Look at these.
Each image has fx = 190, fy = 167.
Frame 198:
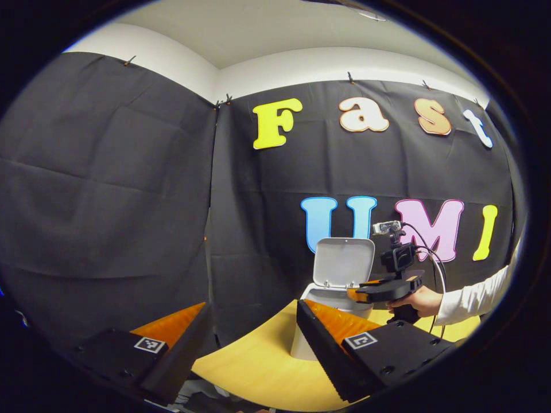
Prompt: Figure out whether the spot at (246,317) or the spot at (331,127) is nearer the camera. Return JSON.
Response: {"answer": "spot at (331,127)"}

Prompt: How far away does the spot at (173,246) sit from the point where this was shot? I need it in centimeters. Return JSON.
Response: {"answer_cm": 67.7}

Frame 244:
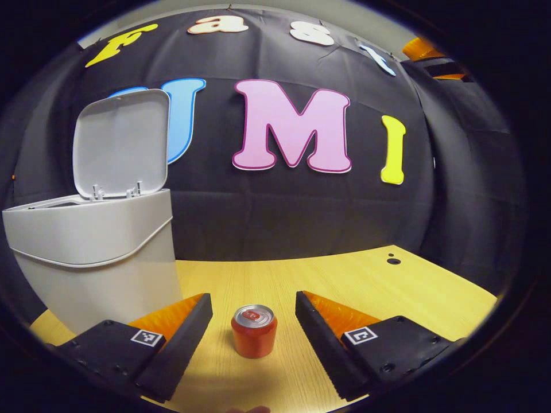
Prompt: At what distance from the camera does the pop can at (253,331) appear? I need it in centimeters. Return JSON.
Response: {"answer_cm": 16.9}

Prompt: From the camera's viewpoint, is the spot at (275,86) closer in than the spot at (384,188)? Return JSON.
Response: {"answer": true}

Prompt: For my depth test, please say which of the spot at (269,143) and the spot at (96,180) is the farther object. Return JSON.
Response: {"answer": "spot at (269,143)"}

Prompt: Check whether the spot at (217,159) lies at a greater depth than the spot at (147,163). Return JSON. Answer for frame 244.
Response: {"answer": true}

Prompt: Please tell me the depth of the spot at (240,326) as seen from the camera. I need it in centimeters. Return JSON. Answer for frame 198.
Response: {"answer_cm": 90.4}

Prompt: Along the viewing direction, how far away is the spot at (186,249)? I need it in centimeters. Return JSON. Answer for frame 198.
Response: {"answer_cm": 74.4}

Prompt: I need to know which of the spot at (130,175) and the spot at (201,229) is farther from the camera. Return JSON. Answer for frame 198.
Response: {"answer": "spot at (201,229)"}

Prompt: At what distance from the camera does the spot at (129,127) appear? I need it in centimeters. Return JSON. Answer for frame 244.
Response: {"answer_cm": 19.6}

